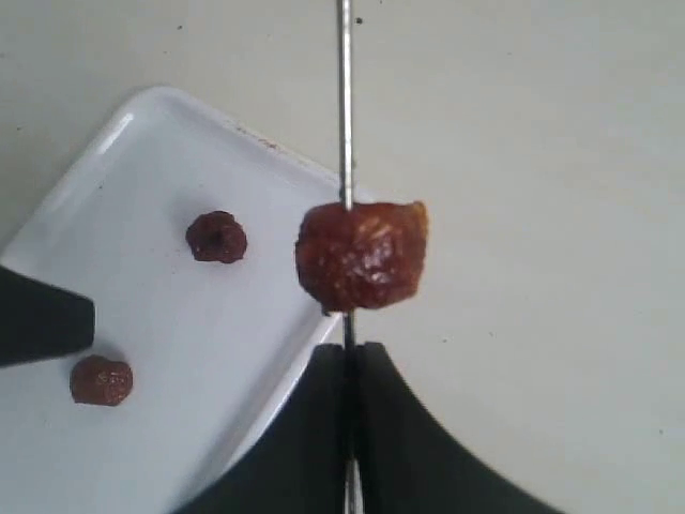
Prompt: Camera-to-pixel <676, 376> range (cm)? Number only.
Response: 21.3

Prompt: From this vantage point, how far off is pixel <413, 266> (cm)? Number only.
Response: 10.2

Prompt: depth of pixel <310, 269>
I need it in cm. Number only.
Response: 10.1

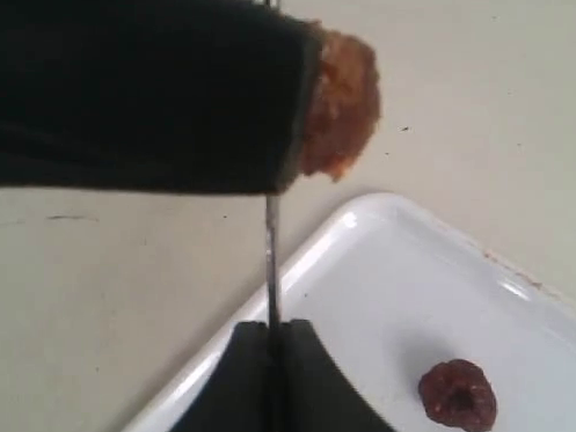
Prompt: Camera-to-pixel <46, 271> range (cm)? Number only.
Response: 41.9

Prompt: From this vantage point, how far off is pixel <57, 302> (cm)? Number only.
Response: 39.4

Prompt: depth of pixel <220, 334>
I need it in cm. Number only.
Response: 30.7

